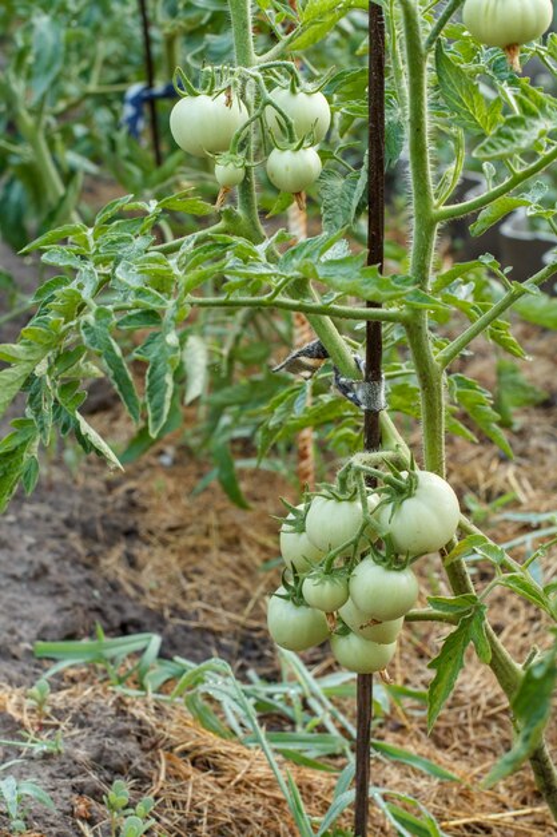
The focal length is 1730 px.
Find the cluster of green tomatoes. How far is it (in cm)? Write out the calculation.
Position in the image: (358, 567)
Edge pixels: (291, 650), (430, 473)
Size in the image = sqrt((430 - 291)^2 + (650 - 473)^2) = 225 px
Real size ≈ 17.2 cm
Depth = focal length * real size / size in the image = 1730 * 17.2 / 225 = 132.2 cm
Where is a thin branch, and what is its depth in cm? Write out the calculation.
Position in the image: (299, 306)
Edge pixels: (187, 298), (401, 314)
Size in the image = sqrt((401 - 187)^2 + (314 - 298)^2) = 215 px
Real size ≈ 16.2 cm
Depth = focal length * real size / size in the image = 1730 * 16.2 / 215 = 130.4 cm
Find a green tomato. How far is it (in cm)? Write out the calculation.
Position in the image: (422, 516)
Edge pixels: (394, 547), (450, 487)
Size in the image = sqrt((450 - 394)^2 + (547 - 487)^2) = 82 px
Real size ≈ 6.2 cm
Depth = focal length * real size / size in the image = 1730 * 6.2 / 82 = 130.8 cm
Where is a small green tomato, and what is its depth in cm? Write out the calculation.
Position in the image: (382, 590)
Edge pixels: (350, 579), (414, 601)
Size in the image = sqrt((414 - 350)^2 + (601 - 579)^2) = 68 px
Real size ≈ 5.0 cm
Depth = focal length * real size / size in the image = 1730 * 5.0 / 68 = 127.2 cm
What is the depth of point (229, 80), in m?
1.342
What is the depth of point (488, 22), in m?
1.227
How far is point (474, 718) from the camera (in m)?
2.019
